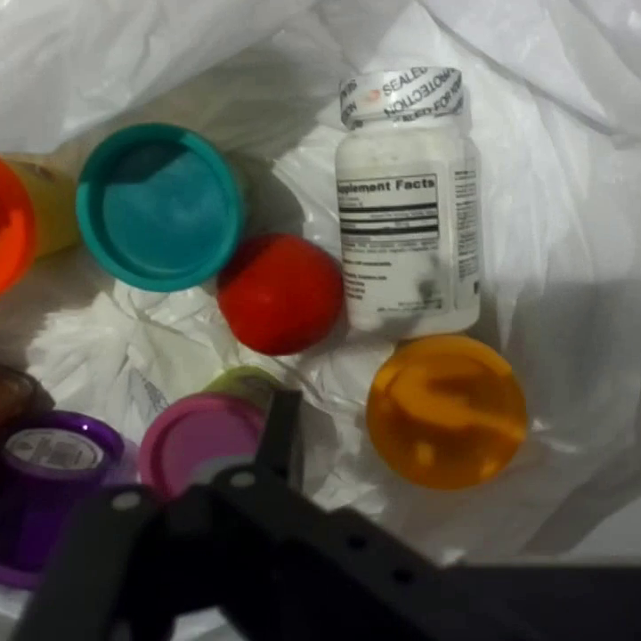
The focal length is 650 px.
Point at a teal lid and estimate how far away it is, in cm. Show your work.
Pixel: (159, 206)
Opposite edges: (135, 125), (182, 289)
Apparent size = sqrt((182 - 135)^2 + (289 - 125)^2) = 171 px
True size: about 5.0 cm
Depth = focal length * true size / apparent size = 650 * 5.0 / 171 = 19.0 cm
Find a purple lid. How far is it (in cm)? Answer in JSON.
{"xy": [60, 455], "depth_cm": 25.3}
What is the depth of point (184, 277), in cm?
20.1
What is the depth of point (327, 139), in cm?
23.8
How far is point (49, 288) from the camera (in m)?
0.26
